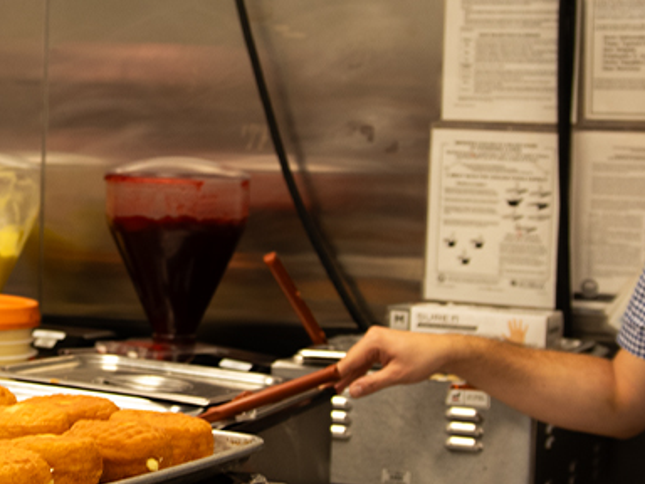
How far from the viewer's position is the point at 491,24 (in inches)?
106

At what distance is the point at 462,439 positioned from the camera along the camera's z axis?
7.30ft

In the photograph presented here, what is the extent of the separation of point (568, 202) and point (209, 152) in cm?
76

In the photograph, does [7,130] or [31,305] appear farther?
[7,130]

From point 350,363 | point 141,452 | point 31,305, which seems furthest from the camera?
point 31,305

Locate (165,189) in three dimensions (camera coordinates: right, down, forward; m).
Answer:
(-0.29, -0.10, 2.45)

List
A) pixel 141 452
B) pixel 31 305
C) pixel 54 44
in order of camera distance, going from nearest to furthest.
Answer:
pixel 141 452
pixel 31 305
pixel 54 44

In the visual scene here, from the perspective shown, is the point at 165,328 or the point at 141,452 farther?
the point at 165,328

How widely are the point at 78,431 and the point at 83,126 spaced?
189cm

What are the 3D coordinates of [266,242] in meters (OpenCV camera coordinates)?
(-0.12, 0.00, 2.82)

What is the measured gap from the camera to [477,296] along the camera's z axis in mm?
2708

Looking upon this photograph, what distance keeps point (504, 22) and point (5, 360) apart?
3.88 ft

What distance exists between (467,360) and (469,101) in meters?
0.76

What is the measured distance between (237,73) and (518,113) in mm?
595

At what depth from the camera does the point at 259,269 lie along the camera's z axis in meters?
2.84

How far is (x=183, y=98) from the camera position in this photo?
9.44ft

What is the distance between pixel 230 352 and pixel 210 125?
59cm

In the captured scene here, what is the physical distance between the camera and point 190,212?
2.45 meters

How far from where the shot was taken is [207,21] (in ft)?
9.34

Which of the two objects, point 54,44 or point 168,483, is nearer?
point 168,483

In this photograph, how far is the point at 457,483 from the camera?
2.24 metres

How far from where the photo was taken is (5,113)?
9.88 feet

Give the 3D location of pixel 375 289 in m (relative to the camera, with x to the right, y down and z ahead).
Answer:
(0.11, 0.10, 2.78)
